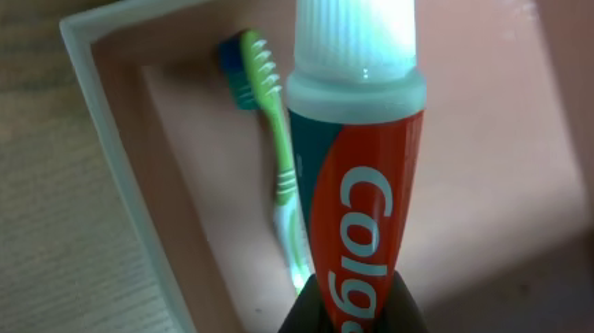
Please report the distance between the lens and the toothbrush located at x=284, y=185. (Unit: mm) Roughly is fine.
About 196 mm.
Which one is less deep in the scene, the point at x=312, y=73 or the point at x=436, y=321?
The point at x=312, y=73.
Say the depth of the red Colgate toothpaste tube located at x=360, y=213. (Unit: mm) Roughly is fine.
About 66 mm.
